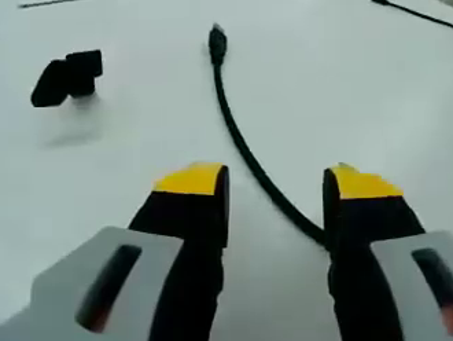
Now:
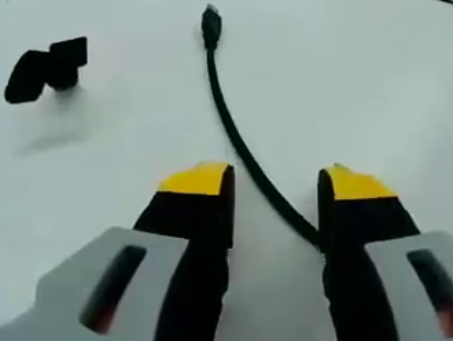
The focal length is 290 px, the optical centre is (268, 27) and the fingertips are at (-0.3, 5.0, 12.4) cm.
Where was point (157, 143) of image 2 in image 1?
[169, 148]
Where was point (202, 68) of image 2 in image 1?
[209, 82]
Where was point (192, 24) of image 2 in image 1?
[200, 41]
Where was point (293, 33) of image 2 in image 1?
[293, 52]
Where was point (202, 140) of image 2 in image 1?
[209, 149]
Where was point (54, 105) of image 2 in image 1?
[72, 109]
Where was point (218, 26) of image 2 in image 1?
[224, 44]
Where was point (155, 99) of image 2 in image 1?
[167, 109]
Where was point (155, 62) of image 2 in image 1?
[166, 75]
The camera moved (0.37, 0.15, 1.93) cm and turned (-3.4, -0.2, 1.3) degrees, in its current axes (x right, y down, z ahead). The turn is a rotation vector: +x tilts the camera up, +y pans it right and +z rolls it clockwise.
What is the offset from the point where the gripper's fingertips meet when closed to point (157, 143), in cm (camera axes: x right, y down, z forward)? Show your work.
Match in image 1: (169, 148)
Lens distortion: too large to triangulate
Estimated depth ≈ 13.5 cm
Right of the camera ≈ -5.8 cm
Down from the camera ≈ 6.1 cm
Offset = (right, down, depth) - fingertips = (-5.8, 6.1, 13.5) - (-0.3, 5.0, 12.4) = (-5.5, 1.1, 1.1) cm
Between the fingers? no
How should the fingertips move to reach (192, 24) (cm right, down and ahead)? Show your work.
Match in image 1: (200, 41)
Lens distortion: small
Without the rotation = (200, 41) rotated by (3.4, 0.2, -1.3) degrees = (201, 25)
Disparity in x = 201 - 192 = 9 px, too small to triangulate
Estimated depth ≈ 25.6 cm
Right of the camera = (x - centre x) * depth / focal length = (192 - 268) * 25.6 / 290 = -6.7 cm
Down from the camera = (y - centre y) * depth / focal length = (24 - 27) * 25.6 / 290 = -0.3 cm
Offset = (right, down, depth) - fingertips = (-6.7, -0.3, 25.6) - (-0.3, 5.0, 12.4) = (-6.4, -5.3, 13.2) cm
Between the fingers? no
